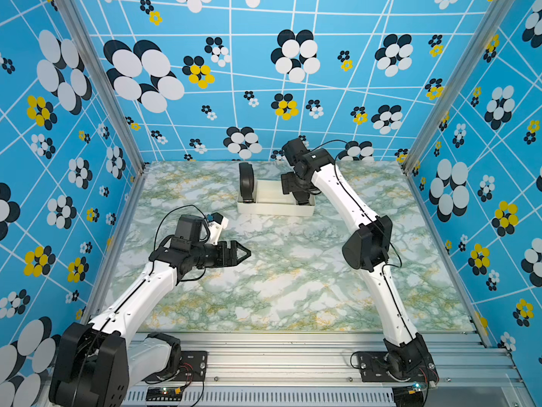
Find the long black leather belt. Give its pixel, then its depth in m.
(247, 174), 0.970 m
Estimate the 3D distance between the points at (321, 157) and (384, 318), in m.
0.41
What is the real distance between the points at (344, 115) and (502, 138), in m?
0.48
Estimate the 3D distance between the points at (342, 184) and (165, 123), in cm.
74.6
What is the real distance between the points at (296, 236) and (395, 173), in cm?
55.8
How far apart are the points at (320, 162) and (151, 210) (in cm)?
69.5
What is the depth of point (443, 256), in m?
1.01
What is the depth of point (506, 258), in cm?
77.2
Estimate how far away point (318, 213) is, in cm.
107.3
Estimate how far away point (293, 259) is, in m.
0.96
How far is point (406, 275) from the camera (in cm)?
91.7
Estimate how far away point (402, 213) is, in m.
1.07
